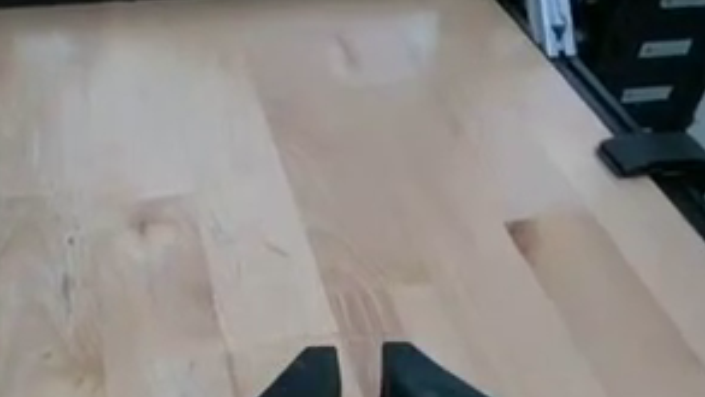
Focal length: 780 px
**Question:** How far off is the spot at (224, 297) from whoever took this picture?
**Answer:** Roughly 320 mm.

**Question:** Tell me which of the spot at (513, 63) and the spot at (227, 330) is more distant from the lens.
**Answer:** the spot at (513, 63)

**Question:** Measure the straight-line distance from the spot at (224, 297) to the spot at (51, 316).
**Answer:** About 70 mm apart.

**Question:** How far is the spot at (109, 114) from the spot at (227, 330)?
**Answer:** They're about 163 mm apart.

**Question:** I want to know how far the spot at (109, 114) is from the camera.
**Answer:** About 410 mm.

